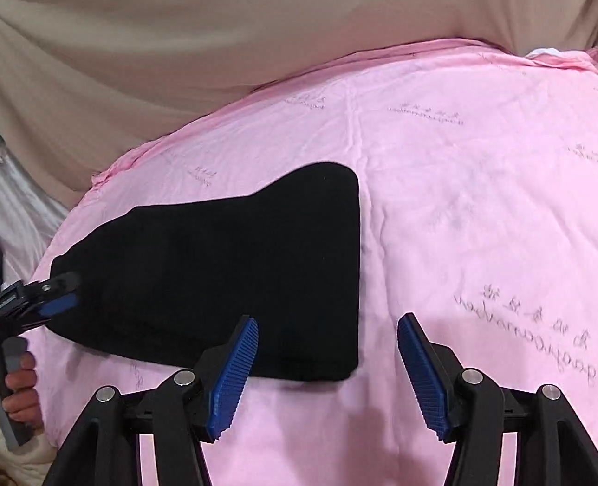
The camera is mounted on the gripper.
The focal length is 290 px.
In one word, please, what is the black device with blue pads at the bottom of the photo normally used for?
Gripping
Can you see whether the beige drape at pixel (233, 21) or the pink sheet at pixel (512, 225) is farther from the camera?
beige drape
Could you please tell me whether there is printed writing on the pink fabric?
Yes, there is printed writing on the pink fabric.
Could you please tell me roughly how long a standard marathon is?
About 42 kilometres
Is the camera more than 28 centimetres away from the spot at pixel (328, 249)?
no
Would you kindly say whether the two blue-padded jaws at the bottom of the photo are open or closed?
The two blue-padded jaws are open, with a gap between them.
